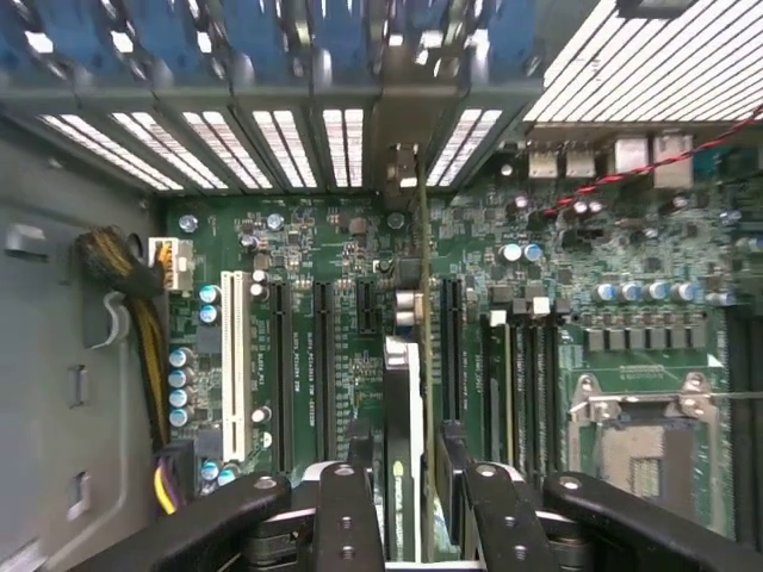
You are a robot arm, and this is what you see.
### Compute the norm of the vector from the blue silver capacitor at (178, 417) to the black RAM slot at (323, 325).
About 7.9 cm

